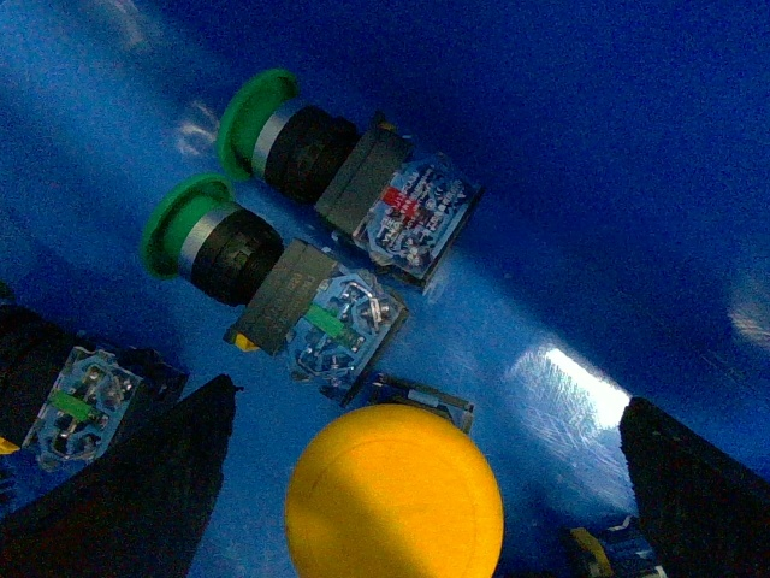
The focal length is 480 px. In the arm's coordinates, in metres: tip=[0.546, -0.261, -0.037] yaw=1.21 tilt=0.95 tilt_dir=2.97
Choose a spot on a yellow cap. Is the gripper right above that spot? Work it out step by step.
Yellow cap: pixel (396, 491)
Spot straight below the gripper: (451, 428)
Error right in the picture ≈ -0.002 m
Error up in the picture ≈ -0.019 m
Picture right, in the arm's axes = (cos(yaw), sin(yaw)) = (cos(1.21), sin(1.21)) = (0.353, 0.936)
Picture up, in the arm's axes = (-sin(yaw), cos(yaw)) = (-0.936, 0.353)
Move = error right · picture right + error up · picture up = -0.002 · (0.353, 0.936) + (-0.019) · (-0.936, 0.353) = (0.017, -0.009) m
Target = tip + move = (0.546, -0.261) + (0.017, -0.009) = (0.563, -0.270) m
Length of the move = √(0.017² + (-0.009)²) = 0.019 m
Lined up (within 0.02 m)? 0.019 < 0.02, so yes
